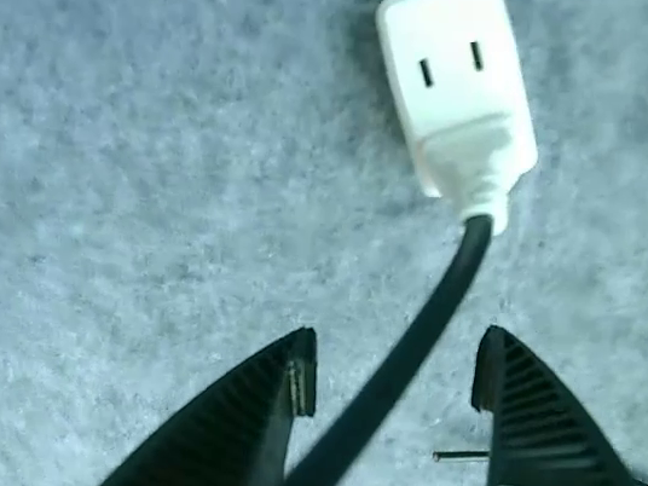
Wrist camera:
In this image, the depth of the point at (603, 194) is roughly 152 mm.
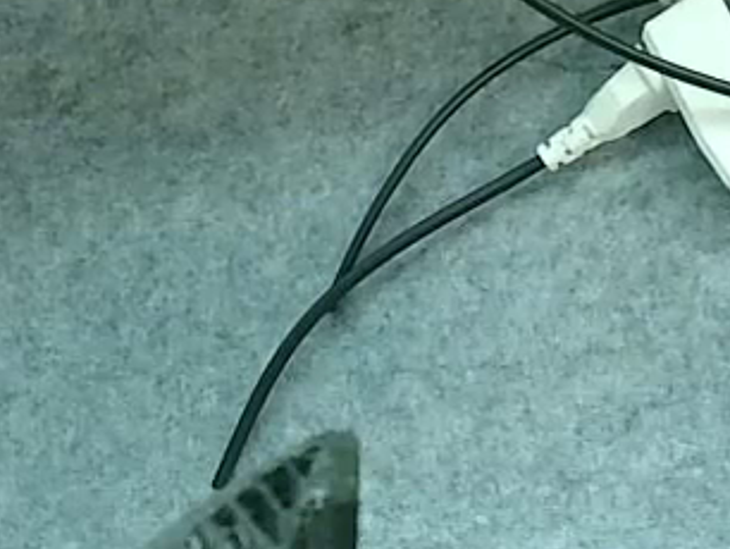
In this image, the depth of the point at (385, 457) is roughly 291 mm.
